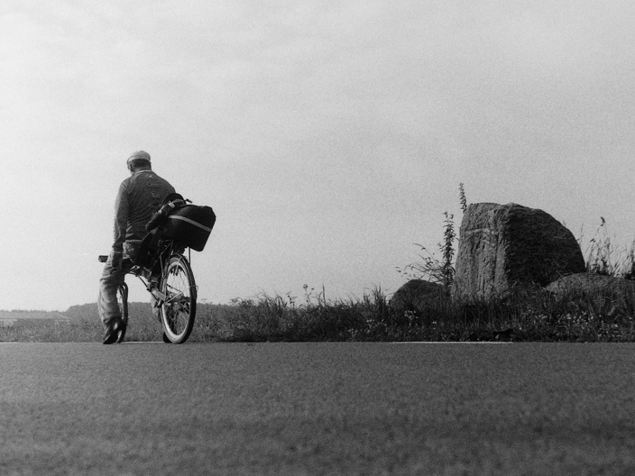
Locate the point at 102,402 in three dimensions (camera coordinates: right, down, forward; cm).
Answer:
(-102, 78, 351)

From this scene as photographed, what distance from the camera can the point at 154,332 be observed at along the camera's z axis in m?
10.3

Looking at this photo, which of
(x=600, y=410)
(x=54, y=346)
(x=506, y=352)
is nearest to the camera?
(x=600, y=410)

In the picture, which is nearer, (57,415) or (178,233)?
(57,415)

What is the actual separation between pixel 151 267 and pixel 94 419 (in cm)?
593

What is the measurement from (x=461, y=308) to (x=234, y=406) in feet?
21.7

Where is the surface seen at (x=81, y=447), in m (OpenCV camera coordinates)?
(-0.80, 0.71, 2.50)

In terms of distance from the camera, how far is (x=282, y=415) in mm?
2988

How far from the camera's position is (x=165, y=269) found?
858 centimetres

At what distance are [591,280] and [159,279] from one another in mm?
5497

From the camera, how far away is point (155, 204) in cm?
877

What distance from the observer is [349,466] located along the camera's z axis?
213 centimetres

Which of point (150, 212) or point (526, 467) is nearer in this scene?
point (526, 467)

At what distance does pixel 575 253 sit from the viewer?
11044 mm

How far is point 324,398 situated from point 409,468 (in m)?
1.31

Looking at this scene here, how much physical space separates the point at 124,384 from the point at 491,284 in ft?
24.8

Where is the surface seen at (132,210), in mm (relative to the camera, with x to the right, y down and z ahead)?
(-2222, -329, 8872)

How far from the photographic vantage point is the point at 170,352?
636cm

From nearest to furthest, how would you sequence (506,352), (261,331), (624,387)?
(624,387) < (506,352) < (261,331)

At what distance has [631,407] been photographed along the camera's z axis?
3.03 metres

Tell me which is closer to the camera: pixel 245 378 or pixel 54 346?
pixel 245 378

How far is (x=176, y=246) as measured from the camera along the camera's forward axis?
8.56 m

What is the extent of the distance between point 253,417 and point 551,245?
8779mm
